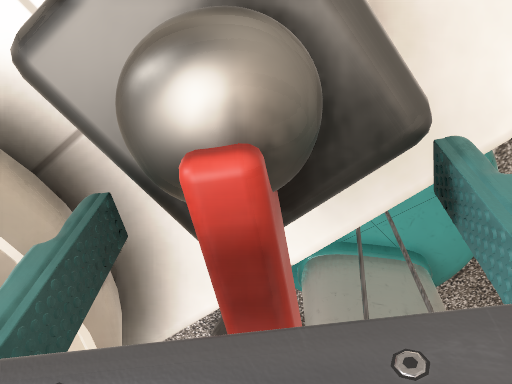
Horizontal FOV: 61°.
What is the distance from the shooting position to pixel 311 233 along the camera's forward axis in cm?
26.3

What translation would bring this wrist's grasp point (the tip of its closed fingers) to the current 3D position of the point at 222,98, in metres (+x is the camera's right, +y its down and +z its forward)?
(-0.012, -0.020, -0.058)

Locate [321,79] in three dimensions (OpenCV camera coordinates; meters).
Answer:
(0.018, -0.031, 0.119)

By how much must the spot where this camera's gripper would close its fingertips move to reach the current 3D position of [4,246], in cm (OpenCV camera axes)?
(-11.0, 2.3, 3.1)

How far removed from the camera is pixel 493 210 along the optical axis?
0.101 metres

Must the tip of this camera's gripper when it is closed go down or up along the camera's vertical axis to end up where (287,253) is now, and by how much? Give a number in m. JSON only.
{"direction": "down", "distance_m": 0.020}

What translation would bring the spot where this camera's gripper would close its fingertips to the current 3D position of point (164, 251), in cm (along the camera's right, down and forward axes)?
(-6.2, 3.8, 12.1)

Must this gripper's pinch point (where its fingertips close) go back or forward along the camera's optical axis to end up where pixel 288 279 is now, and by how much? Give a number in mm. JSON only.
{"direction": "back", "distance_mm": 27}

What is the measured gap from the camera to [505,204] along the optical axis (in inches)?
3.99

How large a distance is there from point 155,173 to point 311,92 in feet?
0.142

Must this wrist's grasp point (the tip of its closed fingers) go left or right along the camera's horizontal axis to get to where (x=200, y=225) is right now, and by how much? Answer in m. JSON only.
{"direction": "left", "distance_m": 0.018}

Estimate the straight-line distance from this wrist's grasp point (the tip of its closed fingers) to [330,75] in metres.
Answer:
0.049

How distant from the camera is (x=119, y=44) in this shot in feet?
0.380

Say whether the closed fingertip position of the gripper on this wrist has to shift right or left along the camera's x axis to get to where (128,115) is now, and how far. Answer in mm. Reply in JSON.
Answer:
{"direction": "left", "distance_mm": 34}

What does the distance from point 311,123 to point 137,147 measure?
4.3cm

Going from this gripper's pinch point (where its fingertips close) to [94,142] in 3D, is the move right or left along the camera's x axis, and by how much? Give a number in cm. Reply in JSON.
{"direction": "left", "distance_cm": 5.4}

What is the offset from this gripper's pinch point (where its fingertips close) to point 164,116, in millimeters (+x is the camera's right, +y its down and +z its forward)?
(-25, -17, -54)

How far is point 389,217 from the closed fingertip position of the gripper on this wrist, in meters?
0.505

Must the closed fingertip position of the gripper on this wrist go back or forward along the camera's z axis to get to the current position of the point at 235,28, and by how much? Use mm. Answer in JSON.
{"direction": "back", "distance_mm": 61}

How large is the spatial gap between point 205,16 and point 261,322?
7.8cm
